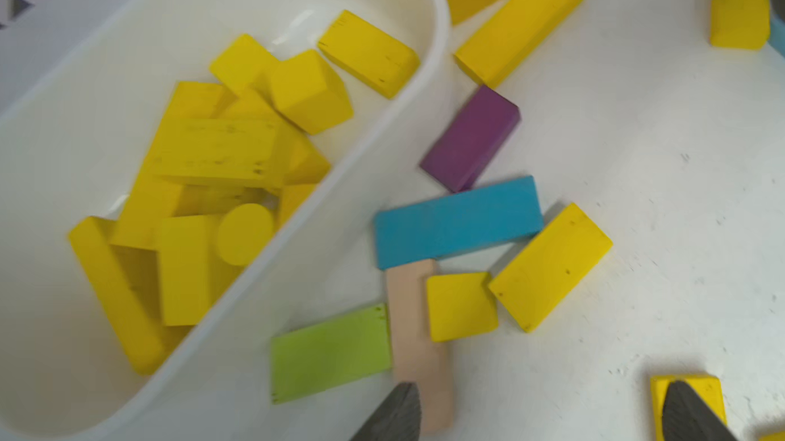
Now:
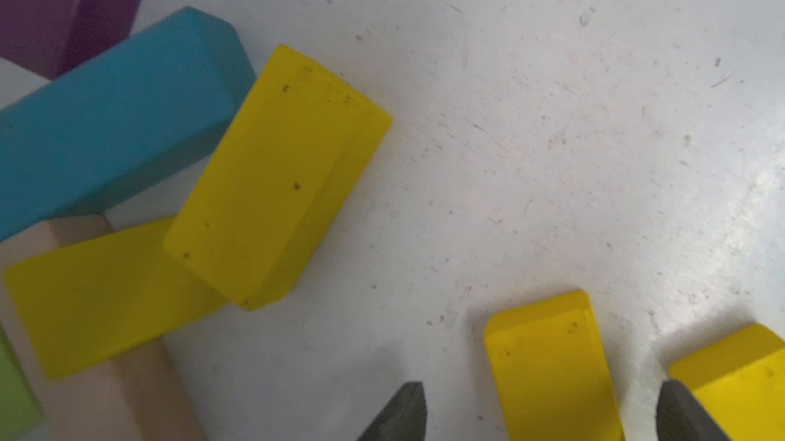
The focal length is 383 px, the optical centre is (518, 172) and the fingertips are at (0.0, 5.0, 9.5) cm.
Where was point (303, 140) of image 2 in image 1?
[580, 249]
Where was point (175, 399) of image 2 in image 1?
[453, 380]
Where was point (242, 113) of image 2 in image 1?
[546, 230]
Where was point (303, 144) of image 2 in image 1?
[580, 251]
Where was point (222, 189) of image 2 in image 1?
[533, 264]
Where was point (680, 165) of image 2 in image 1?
[769, 311]
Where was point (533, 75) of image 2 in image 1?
[688, 243]
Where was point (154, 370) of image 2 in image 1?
[450, 358]
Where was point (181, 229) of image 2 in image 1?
[501, 279]
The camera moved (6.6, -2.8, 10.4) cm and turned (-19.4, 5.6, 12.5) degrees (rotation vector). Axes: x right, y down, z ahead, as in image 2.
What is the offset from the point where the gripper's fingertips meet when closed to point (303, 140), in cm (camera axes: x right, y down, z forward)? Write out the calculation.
In image 1: (580, 249)
Lens distortion: small
Without the rotation = (580, 249) rotated by (19.4, -5.6, -12.5) degrees = (543, 108)
Parallax in x = 543 - 303 = 240 px
Pixels from centre = 543 - 518 = 25 px
Depth = (focal length * move right - pixels from centre * move ahead) / parallax = (383 * 6.6 - 25 * 10.4) / 240 = (2527.8 - 260) / 240 = 2267.8 / 240 = 9.4 cm
Right of the camera = (x - centre x) * depth / focal length = (303 - 518) * 9.4 / 383 = -5.3 cm
Down from the camera = (y - centre y) * depth / focal length = (140 - 172) * 9.4 / 383 = -0.8 cm
From the fingertips = (right, down, depth) - fingertips = (-5.3, -0.8, 9.4) - (0.0, 5.0, 9.5) = (-5.3, -5.8, -0.1) cm
Between the fingers? no
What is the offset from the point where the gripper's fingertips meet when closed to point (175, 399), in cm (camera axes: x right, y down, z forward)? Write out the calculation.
In image 1: (453, 380)
Lens distortion: small
Without the rotation = (453, 380) rotated by (19.4, -5.6, -12.5) degrees = (453, 248)
Parallax in x = 453 - 175 = 278 px
Pixels from centre = 453 - 518 = -65 px
Depth = (focal length * move right - pixels from centre * move ahead) / parallax = (383 * 6.6 - (-65) * 10.4) / 278 = (2527.8 - (-676)) / 278 = 3203.8 / 278 = 11.5 cm
Right of the camera: about -10.4 cm
Down from the camera: about 6.4 cm
From the fingertips = (right, down, depth) - fingertips = (-10.4, 6.4, 11.5) - (0.0, 5.0, 9.5) = (-10.4, 1.4, 2.0) cm
Between the fingers? no
